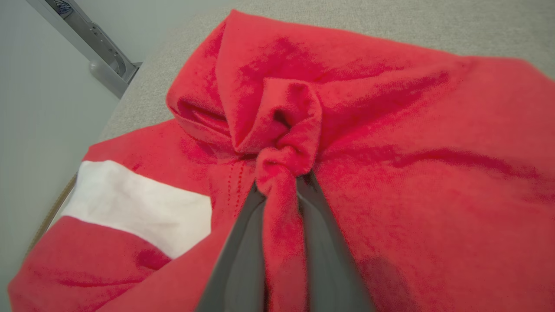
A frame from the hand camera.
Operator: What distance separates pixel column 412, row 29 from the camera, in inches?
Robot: approximately 7.3 inches
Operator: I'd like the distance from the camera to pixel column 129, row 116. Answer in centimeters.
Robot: approximately 21.3 centimeters
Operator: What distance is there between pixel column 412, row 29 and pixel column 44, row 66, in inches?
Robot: approximately 23.8 inches
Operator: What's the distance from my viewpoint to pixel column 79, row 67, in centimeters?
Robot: approximately 44.4 centimeters
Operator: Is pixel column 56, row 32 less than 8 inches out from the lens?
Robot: no
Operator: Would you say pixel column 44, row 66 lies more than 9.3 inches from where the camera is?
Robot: yes
